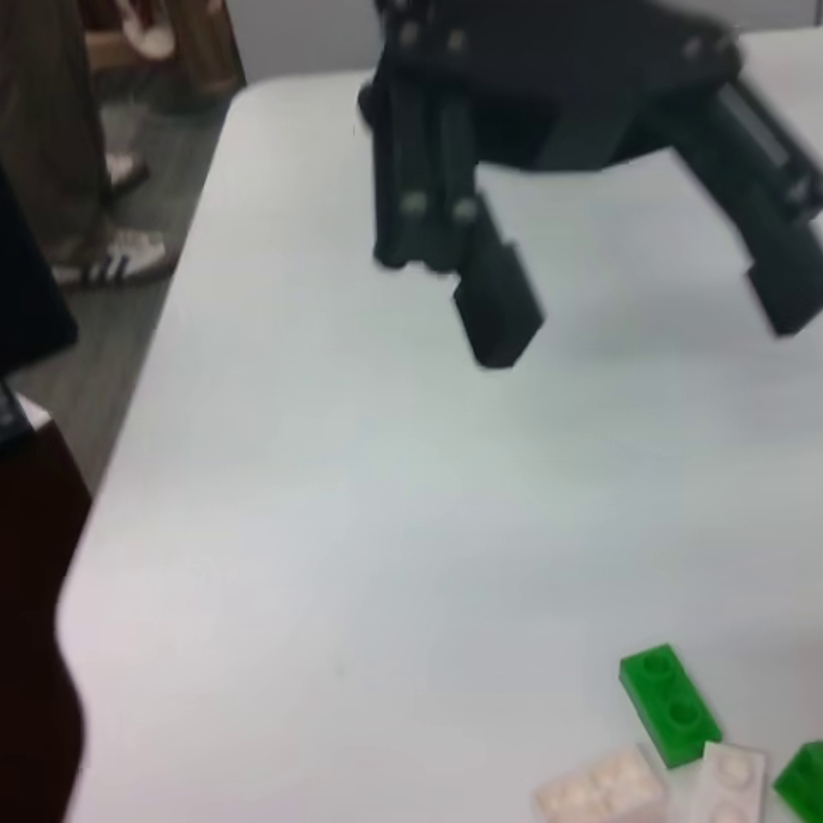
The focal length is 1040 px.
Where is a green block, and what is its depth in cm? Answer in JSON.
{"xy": [672, 710], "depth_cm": 28.2}
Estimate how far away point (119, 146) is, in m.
1.861
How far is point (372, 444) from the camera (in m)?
0.374
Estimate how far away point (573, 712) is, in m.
0.290
